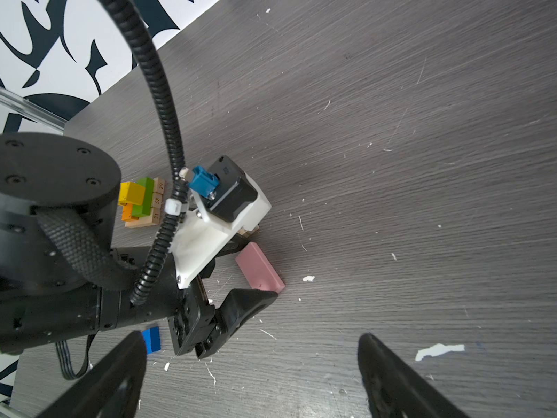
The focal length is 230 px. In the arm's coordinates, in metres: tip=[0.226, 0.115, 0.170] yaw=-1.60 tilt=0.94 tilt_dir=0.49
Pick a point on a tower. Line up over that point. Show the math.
Tower: pixel (139, 201)
Spot straight below the gripper: (344, 311)
Error right in the image: about -0.276 m
Error up in the image: about 0.144 m
Image right, in the arm's axes = (cos(yaw), sin(yaw)) = (cos(-1.60), sin(-1.60)) = (-0.029, -1.000)
Image up, in the arm's axes = (-sin(yaw), cos(yaw)) = (1.000, -0.029)
Move = error right * image right + error up * image up = -0.276 * (-0.029, -1.000) + 0.144 * (1.000, -0.029) = (0.152, 0.272) m
New position = tip + move = (0.226, 0.115) + (0.152, 0.272) = (0.378, 0.387) m
Length of the move = sqrt(0.152^2 + 0.272^2) = 0.312 m
Lined up before moving (within 0.02 m)? 0.312 >= 0.02, so no
